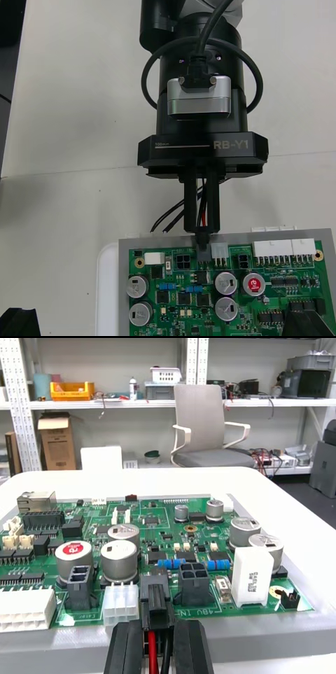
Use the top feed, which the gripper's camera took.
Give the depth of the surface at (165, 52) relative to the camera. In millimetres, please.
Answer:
about 257 mm
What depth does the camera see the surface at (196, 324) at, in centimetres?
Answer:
about 22.6 cm
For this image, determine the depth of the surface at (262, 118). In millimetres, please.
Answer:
about 440 mm
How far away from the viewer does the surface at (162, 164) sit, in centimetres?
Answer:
about 25.3 cm
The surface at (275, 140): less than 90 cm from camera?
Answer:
yep
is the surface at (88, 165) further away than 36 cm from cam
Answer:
yep
